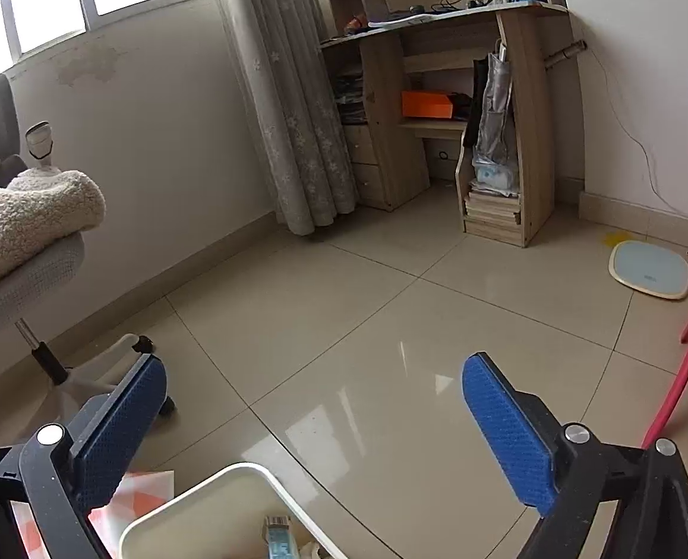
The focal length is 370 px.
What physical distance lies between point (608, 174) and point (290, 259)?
3.801 ft

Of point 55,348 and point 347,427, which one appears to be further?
point 55,348

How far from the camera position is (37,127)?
0.494 meters

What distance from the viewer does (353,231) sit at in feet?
4.588

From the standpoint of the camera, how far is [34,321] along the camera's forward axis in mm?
1008

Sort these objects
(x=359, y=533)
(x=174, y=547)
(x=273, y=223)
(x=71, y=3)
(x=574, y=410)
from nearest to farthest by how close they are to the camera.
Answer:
(x=174, y=547) < (x=359, y=533) < (x=574, y=410) < (x=71, y=3) < (x=273, y=223)

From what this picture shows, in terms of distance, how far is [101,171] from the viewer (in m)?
1.048

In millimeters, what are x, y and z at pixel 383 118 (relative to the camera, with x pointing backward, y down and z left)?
(-1302, -611, -159)

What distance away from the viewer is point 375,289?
1067 millimetres

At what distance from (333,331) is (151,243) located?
810 mm

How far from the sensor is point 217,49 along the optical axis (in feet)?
3.819

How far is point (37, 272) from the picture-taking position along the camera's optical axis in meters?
0.467

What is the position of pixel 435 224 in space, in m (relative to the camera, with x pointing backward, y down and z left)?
(-1.296, -0.195, -0.335)

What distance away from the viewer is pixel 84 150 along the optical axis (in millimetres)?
982

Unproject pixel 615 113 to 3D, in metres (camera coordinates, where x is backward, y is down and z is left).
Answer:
(-0.784, -0.469, -0.826)

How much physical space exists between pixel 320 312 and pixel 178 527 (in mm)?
744

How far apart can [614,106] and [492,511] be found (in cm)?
108.3

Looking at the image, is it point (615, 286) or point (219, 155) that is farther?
point (219, 155)

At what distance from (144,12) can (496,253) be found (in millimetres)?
1500

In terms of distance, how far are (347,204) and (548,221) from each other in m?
0.764

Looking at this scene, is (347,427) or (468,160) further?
(468,160)

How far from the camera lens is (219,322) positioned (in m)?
1.097

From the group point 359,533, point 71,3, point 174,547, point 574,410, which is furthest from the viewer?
point 71,3
